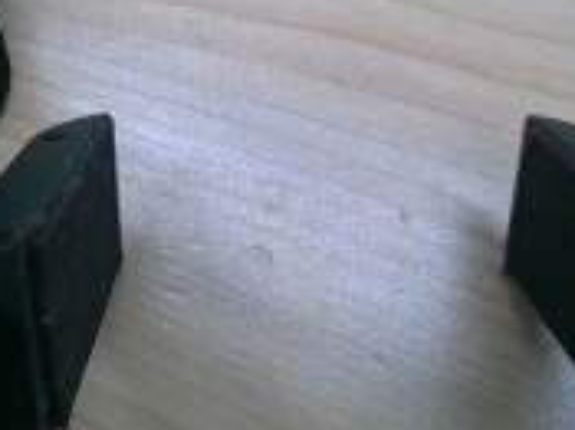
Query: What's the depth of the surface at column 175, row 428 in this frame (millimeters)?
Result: 105 millimeters.
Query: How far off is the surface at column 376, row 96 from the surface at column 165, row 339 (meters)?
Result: 0.056 meters.
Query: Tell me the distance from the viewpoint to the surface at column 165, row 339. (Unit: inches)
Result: 4.3 inches.
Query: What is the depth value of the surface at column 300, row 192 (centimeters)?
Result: 12.0 centimeters.
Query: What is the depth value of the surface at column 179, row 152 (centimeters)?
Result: 12.2 centimeters.
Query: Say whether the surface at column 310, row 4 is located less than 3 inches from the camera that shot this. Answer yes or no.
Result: No.
